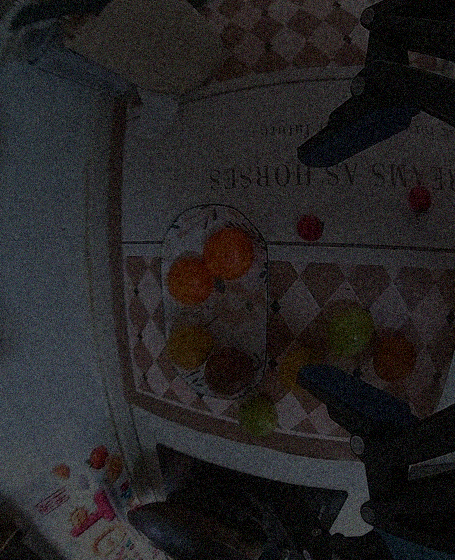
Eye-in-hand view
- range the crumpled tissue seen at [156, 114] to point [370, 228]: 362 millimeters
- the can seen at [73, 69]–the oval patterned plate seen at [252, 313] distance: 457 millimeters
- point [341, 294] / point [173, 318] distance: 242 millimeters
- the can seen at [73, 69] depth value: 277 millimeters
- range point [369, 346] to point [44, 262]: 480 millimeters
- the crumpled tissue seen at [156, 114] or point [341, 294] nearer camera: Point [341, 294]
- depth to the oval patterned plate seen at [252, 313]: 365 millimeters
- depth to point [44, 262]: 356 millimeters
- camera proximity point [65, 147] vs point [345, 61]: Point [345, 61]
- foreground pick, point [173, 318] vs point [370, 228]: Point [370, 228]
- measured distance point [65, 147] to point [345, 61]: 449 millimeters
